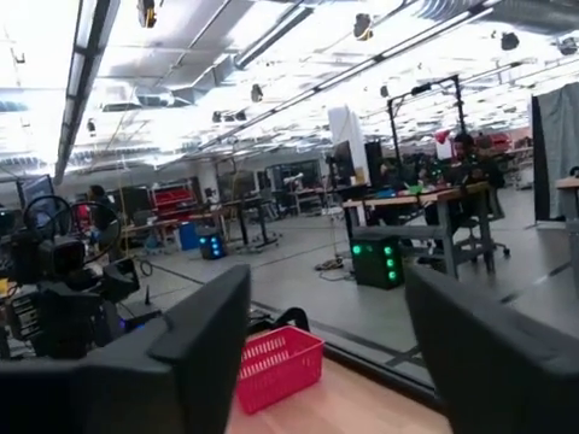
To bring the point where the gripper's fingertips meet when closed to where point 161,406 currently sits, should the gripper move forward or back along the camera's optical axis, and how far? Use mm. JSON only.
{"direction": "back", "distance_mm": 54}

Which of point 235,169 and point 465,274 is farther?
point 235,169

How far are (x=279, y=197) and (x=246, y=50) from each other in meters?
2.08

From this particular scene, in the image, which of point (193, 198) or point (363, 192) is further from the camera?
point (193, 198)

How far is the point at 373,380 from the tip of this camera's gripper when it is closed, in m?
0.50

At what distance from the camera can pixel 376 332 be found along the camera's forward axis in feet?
8.75

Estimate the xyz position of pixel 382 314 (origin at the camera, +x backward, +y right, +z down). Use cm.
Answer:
(-295.2, 70.8, 73.2)

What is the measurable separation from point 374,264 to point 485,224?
3.397 feet

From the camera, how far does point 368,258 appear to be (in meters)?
3.66

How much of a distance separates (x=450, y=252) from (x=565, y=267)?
3.216 ft

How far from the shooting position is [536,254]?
362.8cm

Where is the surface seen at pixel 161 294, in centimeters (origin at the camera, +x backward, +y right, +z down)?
(-415.9, -135.0, 81.7)

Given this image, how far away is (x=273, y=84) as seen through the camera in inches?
220.87

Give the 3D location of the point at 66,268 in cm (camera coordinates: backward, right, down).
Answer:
(-57.1, -32.2, 7.4)

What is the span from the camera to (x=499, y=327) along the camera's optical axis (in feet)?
0.22

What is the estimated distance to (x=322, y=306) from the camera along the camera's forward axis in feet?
10.98

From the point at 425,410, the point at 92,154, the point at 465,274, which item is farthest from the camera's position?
the point at 92,154

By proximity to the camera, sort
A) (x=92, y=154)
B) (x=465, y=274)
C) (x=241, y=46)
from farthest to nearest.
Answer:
(x=92, y=154), (x=241, y=46), (x=465, y=274)

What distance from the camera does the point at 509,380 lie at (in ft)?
0.20

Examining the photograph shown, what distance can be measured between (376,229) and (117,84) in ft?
12.75

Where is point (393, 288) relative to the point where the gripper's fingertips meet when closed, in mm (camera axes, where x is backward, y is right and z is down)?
(-3342, 911, 615)

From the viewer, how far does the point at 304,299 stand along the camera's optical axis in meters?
3.59

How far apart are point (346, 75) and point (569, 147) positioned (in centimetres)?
286.3

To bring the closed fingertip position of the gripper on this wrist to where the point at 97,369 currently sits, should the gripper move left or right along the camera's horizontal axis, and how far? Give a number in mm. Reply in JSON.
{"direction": "left", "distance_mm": 33}

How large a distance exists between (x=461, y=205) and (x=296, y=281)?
1.82 m

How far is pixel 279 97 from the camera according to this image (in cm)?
565.4

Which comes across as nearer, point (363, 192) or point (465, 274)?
point (465, 274)
